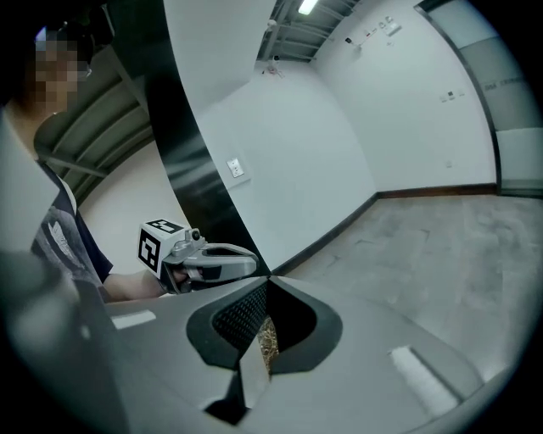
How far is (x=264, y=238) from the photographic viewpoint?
151.4 cm

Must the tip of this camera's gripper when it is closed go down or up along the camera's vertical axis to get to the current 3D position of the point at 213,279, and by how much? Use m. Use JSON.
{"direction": "down", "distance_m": 0.044}

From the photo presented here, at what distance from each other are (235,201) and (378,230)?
71.52 inches

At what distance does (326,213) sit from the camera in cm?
172.5

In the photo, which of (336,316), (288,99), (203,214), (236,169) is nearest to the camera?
(336,316)

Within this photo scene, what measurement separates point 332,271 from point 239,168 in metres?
1.527

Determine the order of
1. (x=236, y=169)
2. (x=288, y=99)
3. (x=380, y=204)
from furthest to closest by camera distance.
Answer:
(x=380, y=204), (x=288, y=99), (x=236, y=169)

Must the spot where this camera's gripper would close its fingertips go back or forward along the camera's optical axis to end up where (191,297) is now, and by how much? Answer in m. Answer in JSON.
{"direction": "back", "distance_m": 0.040}

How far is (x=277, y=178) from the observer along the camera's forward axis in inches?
60.12

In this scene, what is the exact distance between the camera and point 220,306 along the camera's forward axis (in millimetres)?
62

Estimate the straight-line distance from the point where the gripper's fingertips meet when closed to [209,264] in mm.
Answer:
99

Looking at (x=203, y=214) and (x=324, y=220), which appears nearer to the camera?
(x=203, y=214)

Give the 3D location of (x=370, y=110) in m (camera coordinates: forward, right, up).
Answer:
(1.463, 1.656, 1.705)

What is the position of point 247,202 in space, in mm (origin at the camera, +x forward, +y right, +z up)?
(1443, -265, 123)

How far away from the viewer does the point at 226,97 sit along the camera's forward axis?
4.363 ft

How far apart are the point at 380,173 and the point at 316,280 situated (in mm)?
2162

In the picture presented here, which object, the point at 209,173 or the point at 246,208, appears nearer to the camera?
the point at 209,173

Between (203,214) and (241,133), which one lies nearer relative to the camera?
(203,214)

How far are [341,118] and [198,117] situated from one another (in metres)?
2.282

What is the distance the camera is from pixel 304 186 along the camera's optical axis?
162.2 centimetres

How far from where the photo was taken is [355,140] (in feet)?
6.192

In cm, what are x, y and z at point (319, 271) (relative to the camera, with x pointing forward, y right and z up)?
(132.8, 55.1, -66.4)

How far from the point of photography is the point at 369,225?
154.8cm

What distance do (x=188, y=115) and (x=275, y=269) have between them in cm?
196.0

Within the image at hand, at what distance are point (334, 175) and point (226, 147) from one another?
1518 mm

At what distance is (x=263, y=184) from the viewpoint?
1.484 metres

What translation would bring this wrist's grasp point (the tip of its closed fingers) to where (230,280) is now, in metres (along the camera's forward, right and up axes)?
(0.065, -0.052, -0.046)
